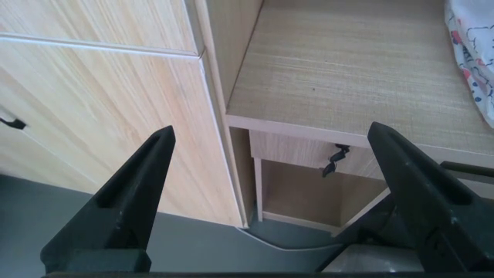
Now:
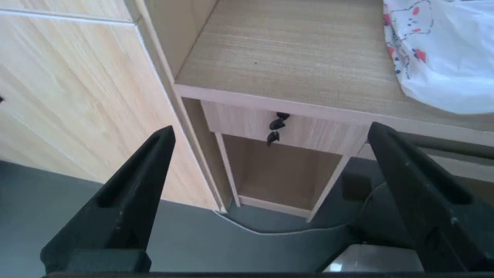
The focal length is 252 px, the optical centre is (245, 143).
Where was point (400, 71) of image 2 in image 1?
[481, 99]
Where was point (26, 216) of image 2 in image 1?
[38, 233]
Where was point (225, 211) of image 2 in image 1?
[247, 226]
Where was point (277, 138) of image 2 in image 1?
[334, 169]
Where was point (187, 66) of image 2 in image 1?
[237, 92]
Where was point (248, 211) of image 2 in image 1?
[271, 226]
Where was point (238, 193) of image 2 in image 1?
[263, 210]
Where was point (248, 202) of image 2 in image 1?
[271, 217]
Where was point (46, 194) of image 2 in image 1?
[58, 209]
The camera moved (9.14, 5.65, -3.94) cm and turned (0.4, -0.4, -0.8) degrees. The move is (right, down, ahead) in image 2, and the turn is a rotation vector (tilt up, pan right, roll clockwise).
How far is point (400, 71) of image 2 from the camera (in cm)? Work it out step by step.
Match in image 1: (481, 99)
Lens distortion: small
Without the rotation = (481, 99) rotated by (-0.4, 0.4, 0.8) degrees = (485, 104)
Shift in x = 485 - 400 = 85 px
Pixels from centre = 485 - 245 = 240 px
Depth = (focal length * move right - pixels from centre * move ahead) / shift = (252 * 9.14 - 240 * (-3.94)) / 85 = (2303.28 - (-945.6)) / 85 = 3248.88 / 85 = 38.2 cm
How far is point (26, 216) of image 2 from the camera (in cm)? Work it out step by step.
Match in image 1: (38, 233)
Lens distortion: small
Without the rotation = (38, 233) rotated by (-0.4, 0.4, 0.8) degrees = (39, 232)
Shift in y = 232 - 216 = 16 px
Pixels from centre = 232 - 143 = 89 px
Depth = (focal length * move down - pixels from centre * move ahead) / shift = (252 * 5.65 - 89 * (-3.94)) / 16 = (1423.8 - (-350.66)) / 16 = 1774.46 / 16 = 110.9 cm
